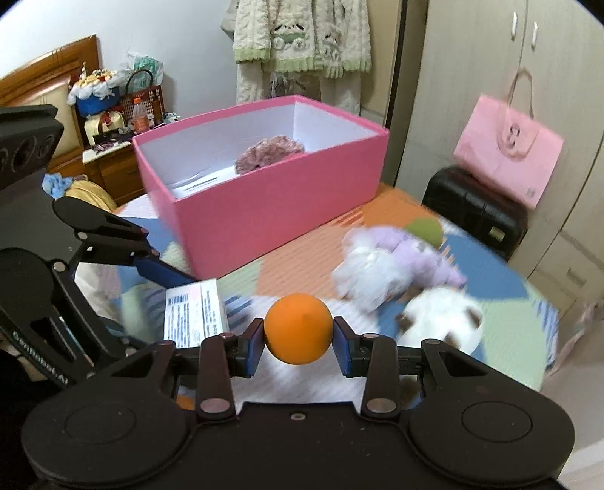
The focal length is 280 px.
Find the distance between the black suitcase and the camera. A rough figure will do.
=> 66 centimeters
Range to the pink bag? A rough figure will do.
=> 61 centimeters
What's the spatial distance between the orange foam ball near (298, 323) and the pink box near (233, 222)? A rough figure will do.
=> 16 centimeters
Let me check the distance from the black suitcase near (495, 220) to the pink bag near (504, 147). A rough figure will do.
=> 23 centimeters
